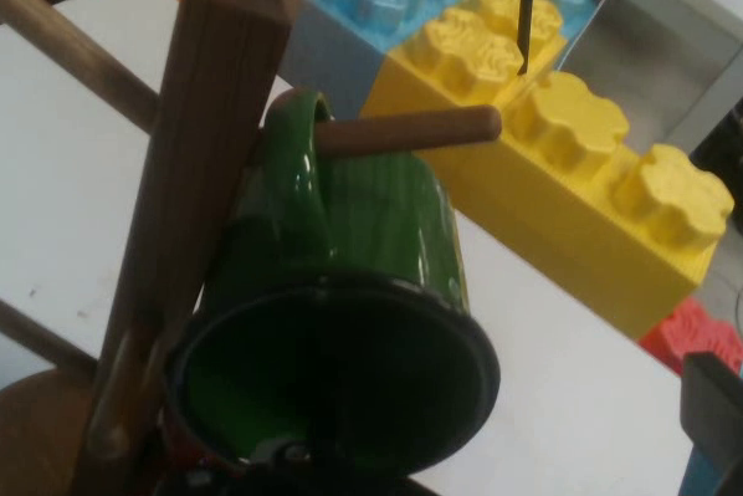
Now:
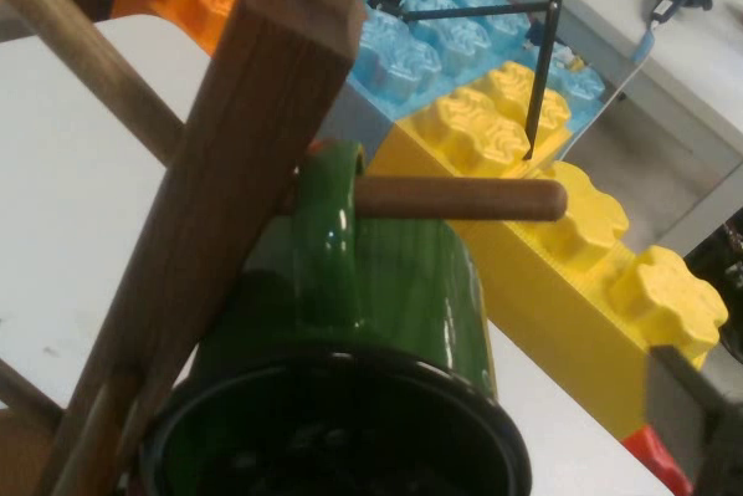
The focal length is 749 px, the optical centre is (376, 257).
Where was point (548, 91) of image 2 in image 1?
[537, 0]
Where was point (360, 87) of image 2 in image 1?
[348, 22]
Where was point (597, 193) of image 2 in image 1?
[594, 99]
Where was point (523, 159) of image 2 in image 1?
[518, 74]
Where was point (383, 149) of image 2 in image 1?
[377, 82]
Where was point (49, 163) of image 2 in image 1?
[54, 138]
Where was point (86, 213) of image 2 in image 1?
[96, 182]
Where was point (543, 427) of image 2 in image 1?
[554, 332]
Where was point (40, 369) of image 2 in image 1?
[76, 332]
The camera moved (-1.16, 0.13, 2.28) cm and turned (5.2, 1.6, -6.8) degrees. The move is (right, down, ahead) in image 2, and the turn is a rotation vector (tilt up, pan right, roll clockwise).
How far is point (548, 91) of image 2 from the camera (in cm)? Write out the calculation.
Match in image 1: (537, 0)
Lens distortion: small
Without the rotation = (537, 0) rotated by (-5.2, -1.6, 6.8) degrees = (536, 94)
Shift in x = 536 − 548 = -12 px
Pixels from centre = 536 − 376 = 160 px
Depth = (focal length × move right − pixels from centre × move ahead) / shift = (749 × (-1.16) − 160 × 2.28) / (-12) = (-868.84 − 364.8) / (-12) = -1233.64 / (-12) = 102.8 cm
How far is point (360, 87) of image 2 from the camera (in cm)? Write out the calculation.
Match in image 1: (348, 22)
Lens distortion: small
Without the rotation = (348, 22) rotated by (-5.2, -1.6, 6.8) degrees = (351, 92)
Shift in x = 351 − 360 = -9 px, too small to triangulate
Depth ≈ 88.7 cm
